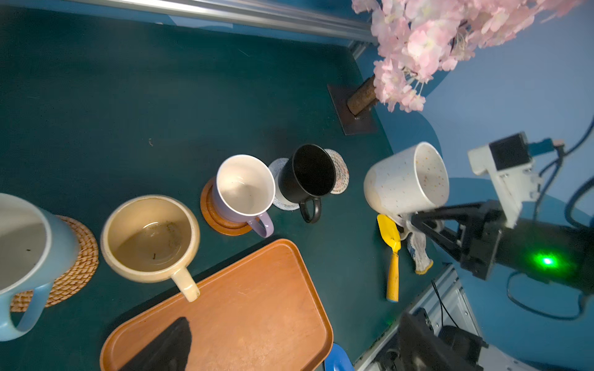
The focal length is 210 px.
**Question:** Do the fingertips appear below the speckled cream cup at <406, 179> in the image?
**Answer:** yes

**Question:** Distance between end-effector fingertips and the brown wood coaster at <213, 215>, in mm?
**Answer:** 283 mm

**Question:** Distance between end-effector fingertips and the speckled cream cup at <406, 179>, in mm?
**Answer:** 248 mm

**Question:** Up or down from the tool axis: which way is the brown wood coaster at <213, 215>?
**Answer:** down

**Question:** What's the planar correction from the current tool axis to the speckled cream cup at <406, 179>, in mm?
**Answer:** 152 mm right, 23 mm down

